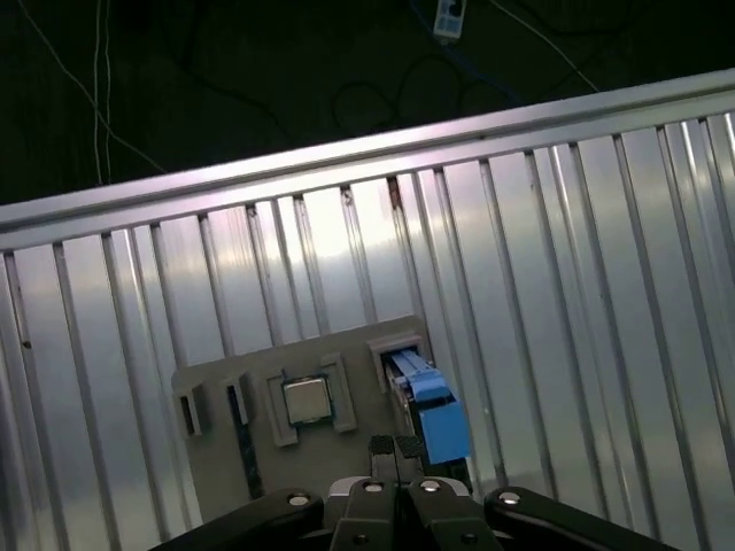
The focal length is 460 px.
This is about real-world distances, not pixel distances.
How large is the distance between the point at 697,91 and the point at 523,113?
0.157 meters

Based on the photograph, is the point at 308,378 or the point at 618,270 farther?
the point at 618,270

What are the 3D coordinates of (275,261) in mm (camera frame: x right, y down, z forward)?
(-74, -16, 378)

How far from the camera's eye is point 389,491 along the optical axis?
0.368 feet

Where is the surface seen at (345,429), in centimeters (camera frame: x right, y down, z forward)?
(-1.5, 11.6, 35.5)

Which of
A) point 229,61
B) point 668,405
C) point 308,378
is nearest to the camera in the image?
point 308,378

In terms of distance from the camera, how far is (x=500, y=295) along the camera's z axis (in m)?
0.384

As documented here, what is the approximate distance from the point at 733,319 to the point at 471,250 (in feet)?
0.782

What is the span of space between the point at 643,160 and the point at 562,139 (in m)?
0.076

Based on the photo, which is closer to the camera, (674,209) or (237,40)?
(674,209)

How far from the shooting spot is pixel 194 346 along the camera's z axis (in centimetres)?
37.3

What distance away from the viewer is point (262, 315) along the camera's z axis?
1.232 feet

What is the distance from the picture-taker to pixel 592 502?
0.381 metres

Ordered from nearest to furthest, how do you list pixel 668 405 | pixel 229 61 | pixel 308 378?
pixel 308 378 < pixel 668 405 < pixel 229 61

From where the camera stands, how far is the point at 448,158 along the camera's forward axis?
38.5 cm

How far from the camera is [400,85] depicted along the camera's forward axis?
1.232 meters

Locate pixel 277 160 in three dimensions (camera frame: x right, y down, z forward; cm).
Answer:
(-7.3, -10.0, 37.9)

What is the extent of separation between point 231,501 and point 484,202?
0.319m

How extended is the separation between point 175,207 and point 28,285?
0.135 metres

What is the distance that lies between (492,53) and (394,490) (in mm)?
1369

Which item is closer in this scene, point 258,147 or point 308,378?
point 308,378

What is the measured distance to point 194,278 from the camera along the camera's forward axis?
1.228 feet

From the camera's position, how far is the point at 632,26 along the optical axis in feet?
4.192
